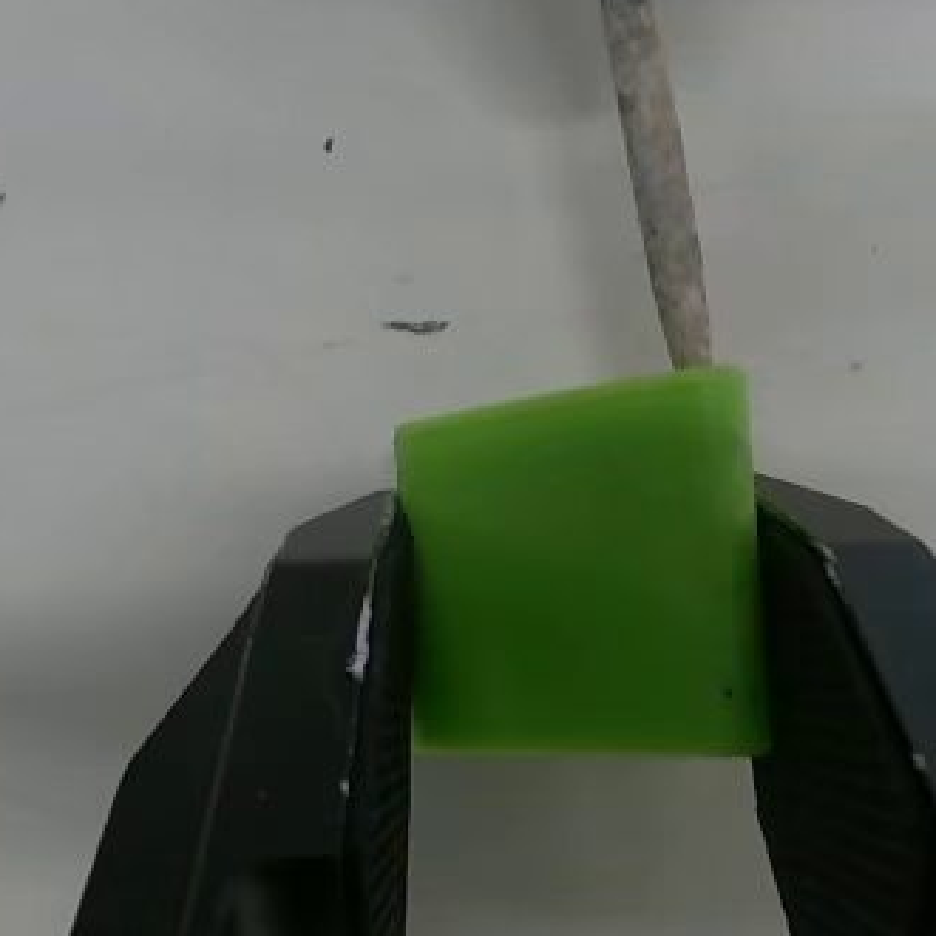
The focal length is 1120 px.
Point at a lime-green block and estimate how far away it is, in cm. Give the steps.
Pixel: (582, 523)
Opposite edges: (569, 393), (596, 750)
Size in the image = √((596 - 569)² + (750 - 393)²) = 358 px
Actual size ≈ 2.7 cm
Distance = focal length · actual size / size in the image = 1120 · 2.7 / 358 = 8.4 cm
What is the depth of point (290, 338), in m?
0.109
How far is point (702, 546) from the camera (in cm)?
8.2
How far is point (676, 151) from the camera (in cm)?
10.4
